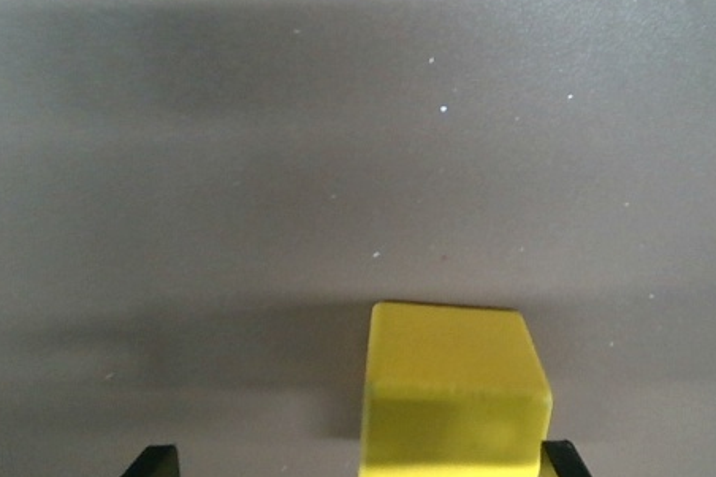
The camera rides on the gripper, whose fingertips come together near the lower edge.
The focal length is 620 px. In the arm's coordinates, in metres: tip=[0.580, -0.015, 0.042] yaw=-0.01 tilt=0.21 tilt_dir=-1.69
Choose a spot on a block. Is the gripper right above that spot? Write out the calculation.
Block: pixel (458, 396)
Going straight down, the gripper lands at: (361, 455)
Offset right in the image: about 0.026 m
Offset up in the image: about 0.021 m
Image right, in the arm's axes = (cos(yaw), sin(yaw)) = (cos(-0.01), sin(-0.01)) = (1.000, -0.010)
Image up, in the arm's axes = (-sin(yaw), cos(yaw)) = (0.010, 1.000)
Move = offset right * image right + offset up * image up = 0.026 * (1.000, -0.010) + 0.021 * (0.010, 1.000) = (0.026, 0.021) m
New position = tip + move = (0.580, -0.015) + (0.026, 0.021) = (0.606, 0.006) m
Length of the move = sqrt(0.026^2 + 0.021^2) = 0.033 m
Lined up (within 0.02 m)? 0.033 >= 0.02, so no
